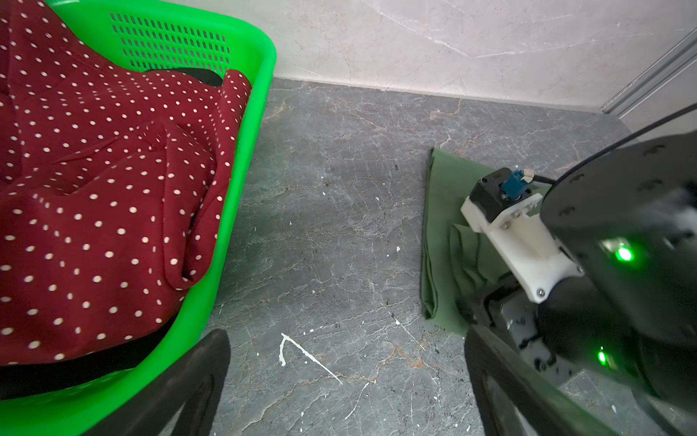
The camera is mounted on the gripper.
fingertip advance needed to reach the bright green basket at (237,188) (centimetres): 11.0
depth to the black skirt at (74,372) (centimetres): 15.1
tool tip to the dark green skirt at (439,226) along axis (centimetres): 21.4
fingertip-to-black skirt at (74,372) lateral offset (centimetres; positive means left): 17.0
the dark green skirt at (439,226) lateral position vs fingertips (centimetres; use signs: + is left): -12.1
